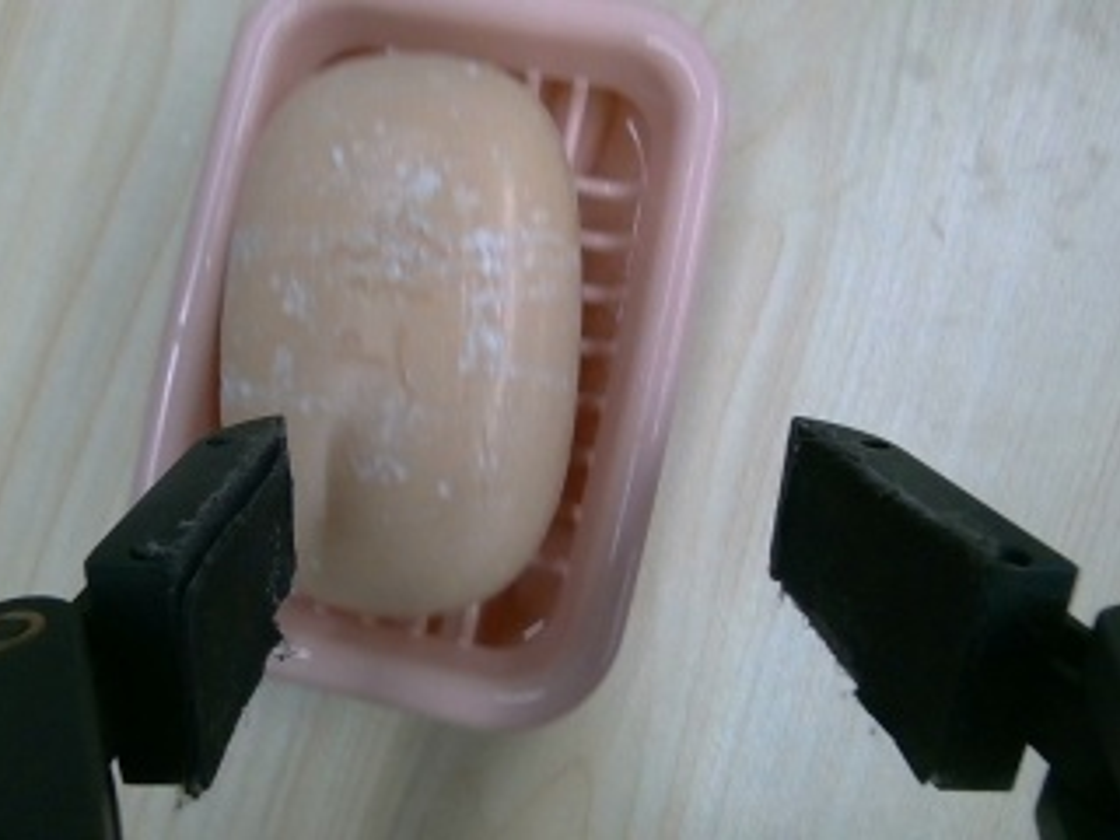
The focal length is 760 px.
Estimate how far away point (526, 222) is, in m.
0.113
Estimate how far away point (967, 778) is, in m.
0.070
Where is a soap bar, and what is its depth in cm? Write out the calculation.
Pixel: (404, 274)
Endpoints: (400, 54), (400, 614)
Size in the image = 614 - 54 = 560 px
Physical size ≈ 8.8 cm
Distance from the camera = focal length * physical size / size in the image = 760 * 8.8 / 560 = 11.9 cm
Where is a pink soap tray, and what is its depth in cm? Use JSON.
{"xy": [491, 666], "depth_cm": 12.5}
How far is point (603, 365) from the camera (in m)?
0.131
